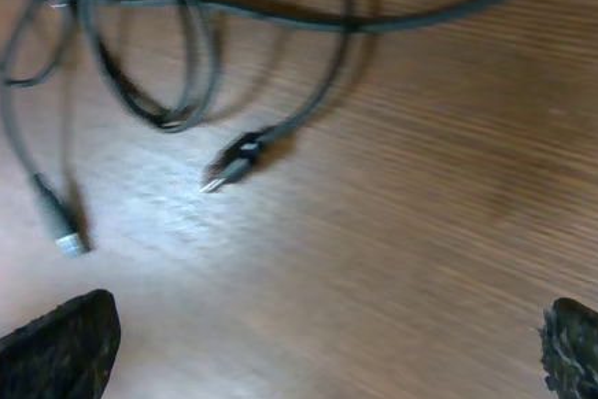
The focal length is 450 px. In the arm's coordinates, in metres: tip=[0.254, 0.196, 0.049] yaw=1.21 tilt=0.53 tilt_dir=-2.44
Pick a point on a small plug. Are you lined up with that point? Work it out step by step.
Small plug: pixel (58, 217)
Spot straight below the gripper: (420, 228)
Offset right in the image ≈ -0.201 m
Offset up in the image ≈ -0.027 m (as if seen from straight overhead; perspective puts the point's pixel above the landing spot)
Image right, in the arm's axes = (cos(yaw), sin(yaw)) = (cos(1.21), sin(1.21)) = (0.353, 0.936)
Image up, in the arm's axes = (-sin(yaw), cos(yaw)) = (-0.936, 0.353)
Move = offset right × image right + offset up × image up = -0.201 × (0.353, 0.936) + (-0.027) × (-0.936, 0.353) = (-0.046, -0.198) m
Goal = tip + move = (0.254, 0.196) + (-0.046, -0.198) = (0.208, -0.002) m
Distance to move = √((-0.046)² + (-0.198)²) = 0.203 m
Lined up (within 0.02 m)? 0.203 ≥ 0.02, so no
